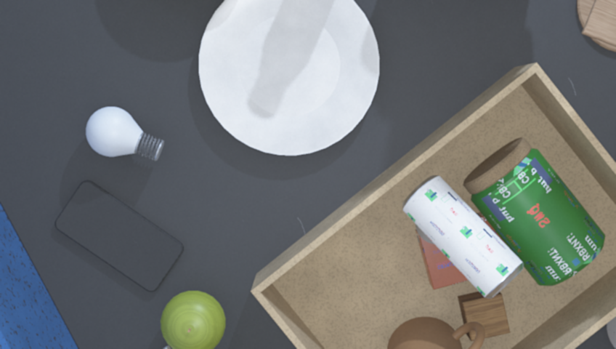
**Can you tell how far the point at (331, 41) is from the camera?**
around 1.22 m

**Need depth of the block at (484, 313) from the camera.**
around 1.19 m

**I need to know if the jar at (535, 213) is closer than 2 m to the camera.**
yes

